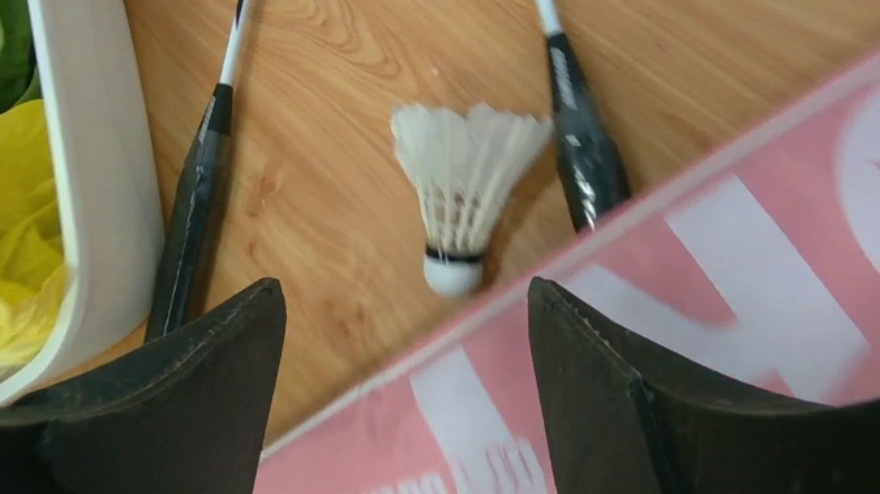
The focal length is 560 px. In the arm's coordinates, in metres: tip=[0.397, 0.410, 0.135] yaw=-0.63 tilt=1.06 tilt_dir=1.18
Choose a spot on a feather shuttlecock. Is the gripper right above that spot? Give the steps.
Feather shuttlecock: at (467, 155)
Going straight down, the gripper lands at: (474, 297)
Error right in the picture ~ 0.003 m
Error up in the picture ~ 0.054 m
Picture right, in the arm's axes = (cos(yaw), sin(yaw)) = (cos(-0.63), sin(-0.63)) = (0.808, -0.589)
Picture up, in the arm's axes = (-sin(yaw), cos(yaw)) = (0.589, 0.808)
Move = error right * picture right + error up * picture up = 0.003 * (0.808, -0.589) + 0.054 * (0.589, 0.808) = (0.034, 0.042) m
New position = tip + move = (0.397, 0.410) + (0.034, 0.042) = (0.431, 0.452) m
Length of the move = sqrt(0.034**2 + 0.042**2) = 0.054 m
Lined up (within 0.02 m)? 0.054 >= 0.02, so no
